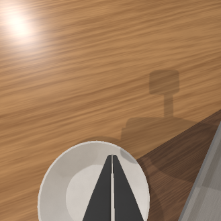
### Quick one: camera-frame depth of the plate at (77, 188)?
10.9 in

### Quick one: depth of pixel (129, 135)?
12.4 in

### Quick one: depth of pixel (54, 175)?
10.7 in

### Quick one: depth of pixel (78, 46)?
15.1 in

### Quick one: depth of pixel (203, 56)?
14.9 in

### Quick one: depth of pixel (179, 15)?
16.5 in

